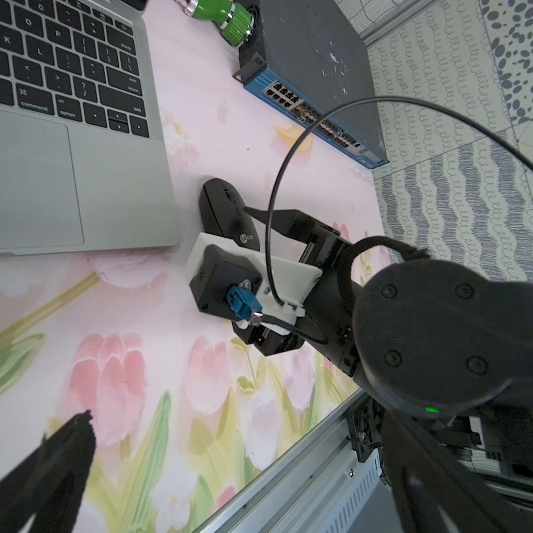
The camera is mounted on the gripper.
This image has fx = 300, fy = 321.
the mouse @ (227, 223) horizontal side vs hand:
left
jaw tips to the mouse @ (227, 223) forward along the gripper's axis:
21.9 cm
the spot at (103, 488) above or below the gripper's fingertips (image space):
below
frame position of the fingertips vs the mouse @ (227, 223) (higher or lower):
lower
